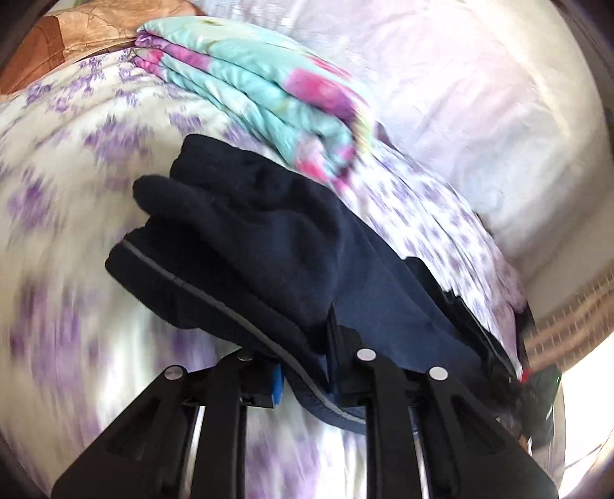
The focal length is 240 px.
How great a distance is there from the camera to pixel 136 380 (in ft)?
0.335

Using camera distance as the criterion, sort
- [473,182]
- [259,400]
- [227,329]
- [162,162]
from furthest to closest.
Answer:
[473,182] → [162,162] → [227,329] → [259,400]

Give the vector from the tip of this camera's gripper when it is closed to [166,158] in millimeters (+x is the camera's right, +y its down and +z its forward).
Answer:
(-142, -134, 72)

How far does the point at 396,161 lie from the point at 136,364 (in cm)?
73.9

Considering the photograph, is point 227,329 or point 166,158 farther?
point 166,158

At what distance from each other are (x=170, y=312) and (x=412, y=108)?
2.428 feet

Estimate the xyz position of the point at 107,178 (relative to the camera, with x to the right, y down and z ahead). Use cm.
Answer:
(-17.3, -6.6, 14.7)

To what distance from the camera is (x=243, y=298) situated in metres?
0.101

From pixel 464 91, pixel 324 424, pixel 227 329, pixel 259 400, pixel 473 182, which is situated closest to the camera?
pixel 259 400

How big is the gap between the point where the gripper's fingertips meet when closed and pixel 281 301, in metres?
0.030

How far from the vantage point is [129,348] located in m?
0.110

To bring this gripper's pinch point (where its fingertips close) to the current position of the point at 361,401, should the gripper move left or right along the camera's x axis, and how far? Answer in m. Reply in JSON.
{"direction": "right", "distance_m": 0.019}

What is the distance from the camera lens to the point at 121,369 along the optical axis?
0.325 ft

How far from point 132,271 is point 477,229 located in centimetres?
90.2

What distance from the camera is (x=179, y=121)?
23.7 centimetres

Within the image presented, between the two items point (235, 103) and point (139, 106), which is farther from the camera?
point (235, 103)

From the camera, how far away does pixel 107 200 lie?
141 mm

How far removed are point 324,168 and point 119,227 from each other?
10.45 inches

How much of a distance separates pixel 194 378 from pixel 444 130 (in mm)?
786

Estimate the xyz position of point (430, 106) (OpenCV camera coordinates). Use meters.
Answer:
(0.368, -0.430, 0.521)

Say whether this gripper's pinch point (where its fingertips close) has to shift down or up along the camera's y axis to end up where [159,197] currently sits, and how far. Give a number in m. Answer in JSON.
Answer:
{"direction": "up", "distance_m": 0.065}

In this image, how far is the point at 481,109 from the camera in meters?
0.465

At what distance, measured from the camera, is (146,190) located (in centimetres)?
10.8

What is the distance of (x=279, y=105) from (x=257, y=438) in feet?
1.174

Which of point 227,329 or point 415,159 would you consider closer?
point 227,329

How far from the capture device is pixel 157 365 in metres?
0.116

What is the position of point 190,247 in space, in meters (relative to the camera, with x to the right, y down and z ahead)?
(-0.055, -0.003, 0.106)
